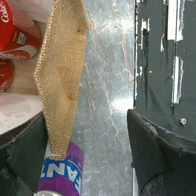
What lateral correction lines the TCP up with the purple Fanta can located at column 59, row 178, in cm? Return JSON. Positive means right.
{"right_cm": -3.1}
